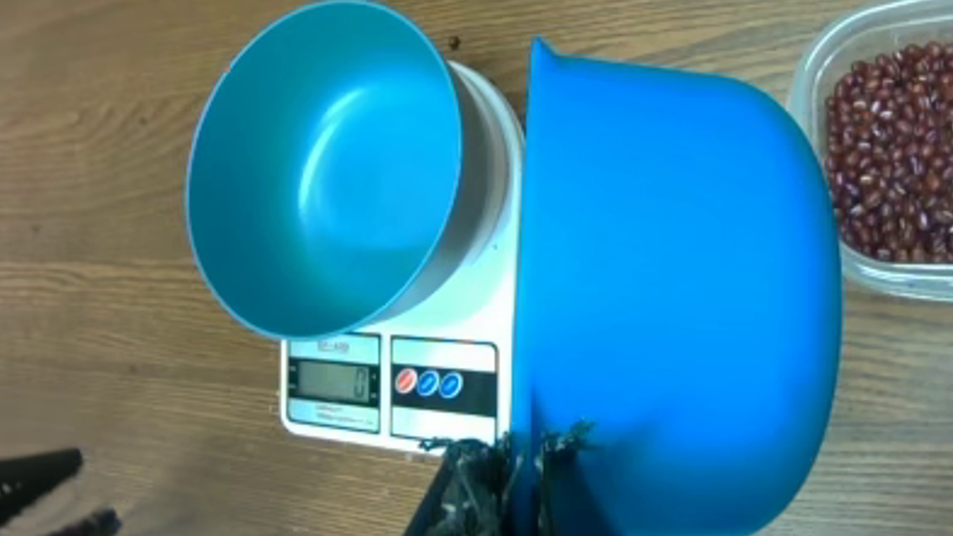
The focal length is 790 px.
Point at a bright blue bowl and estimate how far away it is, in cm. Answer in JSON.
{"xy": [323, 178], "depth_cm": 45.2}
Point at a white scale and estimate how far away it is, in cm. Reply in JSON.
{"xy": [391, 384], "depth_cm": 43.4}
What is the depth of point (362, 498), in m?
0.45
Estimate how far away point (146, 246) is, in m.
0.56
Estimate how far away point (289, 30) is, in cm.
40.4
